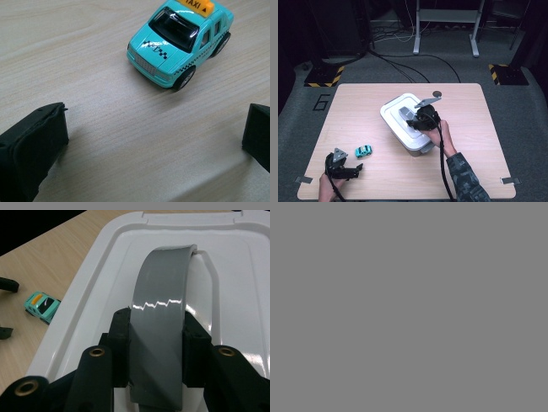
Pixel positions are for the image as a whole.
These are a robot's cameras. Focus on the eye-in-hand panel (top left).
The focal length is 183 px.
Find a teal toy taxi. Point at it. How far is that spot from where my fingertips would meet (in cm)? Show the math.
Where the fingertips would meet: at (155, 111), depth ≈ 11.2 cm
Teal toy taxi: at (180, 40), depth ≈ 10.4 cm
Forward = object depth − fingertip depth = 10.4 − 11.2 = -0.8 cm
Right of the fingertips ≈ 1.4 cm
Down from the fingertips ≈ -4.1 cm
Distance = √(forward² + right² + down²) = √((-0.8)² + 1.4² + (-4.1)²) = 4.4 cm
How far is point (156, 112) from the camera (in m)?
0.109
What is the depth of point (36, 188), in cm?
6.4
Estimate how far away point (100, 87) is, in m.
0.116
